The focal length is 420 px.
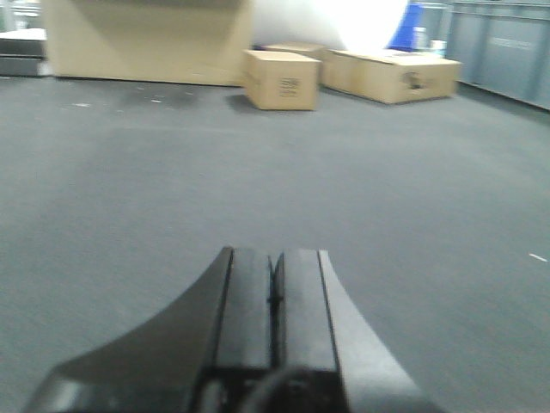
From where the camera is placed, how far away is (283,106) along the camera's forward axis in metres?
0.826

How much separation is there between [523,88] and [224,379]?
1.173 metres

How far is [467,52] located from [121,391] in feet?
4.459

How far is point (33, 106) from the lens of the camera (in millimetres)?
739

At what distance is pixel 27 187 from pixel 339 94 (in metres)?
0.743

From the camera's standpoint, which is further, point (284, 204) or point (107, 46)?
point (107, 46)

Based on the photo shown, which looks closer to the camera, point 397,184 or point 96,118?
point 397,184

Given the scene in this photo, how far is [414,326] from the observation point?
29.5 cm

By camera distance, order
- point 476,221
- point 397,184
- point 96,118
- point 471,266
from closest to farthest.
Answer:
point 471,266 → point 476,221 → point 397,184 → point 96,118

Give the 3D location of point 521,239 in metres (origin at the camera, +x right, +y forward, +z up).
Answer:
(0.250, 0.421, -0.052)

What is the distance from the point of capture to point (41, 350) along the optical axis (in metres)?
0.252

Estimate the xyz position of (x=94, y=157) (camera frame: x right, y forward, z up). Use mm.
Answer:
(-216, 539, 37)

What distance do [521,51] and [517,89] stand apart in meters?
0.091

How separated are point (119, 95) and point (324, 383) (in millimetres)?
856

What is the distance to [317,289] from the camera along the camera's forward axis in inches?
4.05

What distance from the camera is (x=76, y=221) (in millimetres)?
392

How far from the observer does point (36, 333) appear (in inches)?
10.38

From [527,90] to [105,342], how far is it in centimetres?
107.8

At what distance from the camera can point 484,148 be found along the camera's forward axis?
69.1cm

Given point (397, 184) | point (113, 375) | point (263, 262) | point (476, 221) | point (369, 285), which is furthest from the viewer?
point (397, 184)

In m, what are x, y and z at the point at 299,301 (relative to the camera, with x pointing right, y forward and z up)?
(0.008, 0.097, -0.026)

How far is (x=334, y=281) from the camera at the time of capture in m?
0.107
